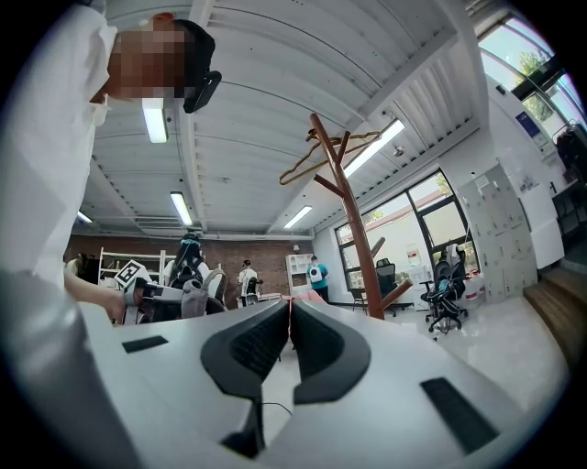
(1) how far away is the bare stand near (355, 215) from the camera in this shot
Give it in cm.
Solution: Estimated at 33.3 cm.
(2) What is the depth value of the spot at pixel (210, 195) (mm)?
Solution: I'd say 2628 mm.
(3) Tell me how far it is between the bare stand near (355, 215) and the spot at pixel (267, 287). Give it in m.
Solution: approx 4.493 m
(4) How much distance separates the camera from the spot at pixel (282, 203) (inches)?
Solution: Approximately 136.0 in.
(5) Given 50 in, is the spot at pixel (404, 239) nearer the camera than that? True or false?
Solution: False
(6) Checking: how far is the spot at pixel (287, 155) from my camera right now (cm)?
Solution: The spot at pixel (287, 155) sits about 204.4 cm away.
